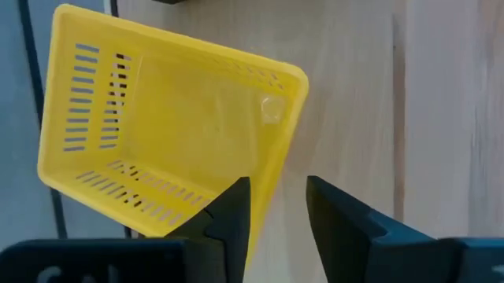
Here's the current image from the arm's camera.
Prompt: Advance the TCP 6 centimeters along its approach direction: would it remain short of the yellow basket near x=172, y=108?
Response: yep

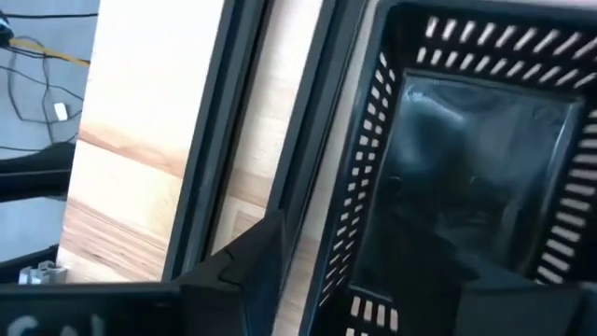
Prompt: Advance the TCP 3.5 centimeters along its approach direction: would it remain short of the basket near x=461, y=213?
Response: yep

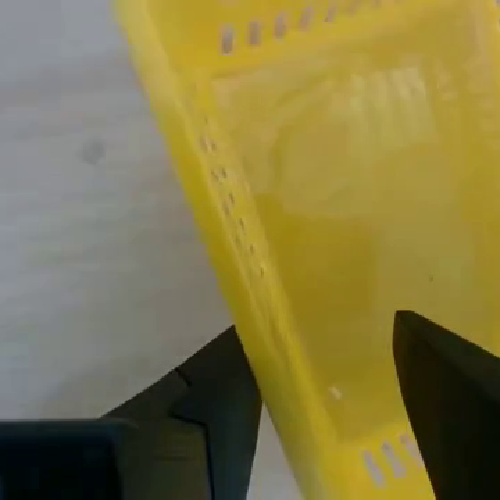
Prompt: Advance the TCP 8 centimeters along its approach direction: would it remain short of the yellow basket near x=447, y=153?
Response: nope

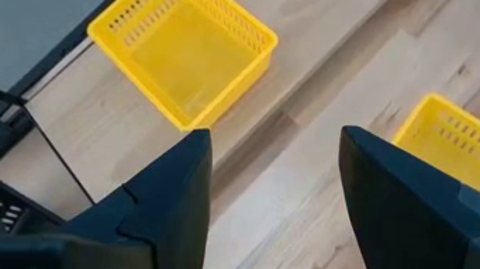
Prompt: Advance the TCP 53 centimeters along its approach direction: would it remain short of the yellow basket near x=182, y=38?
Response: nope

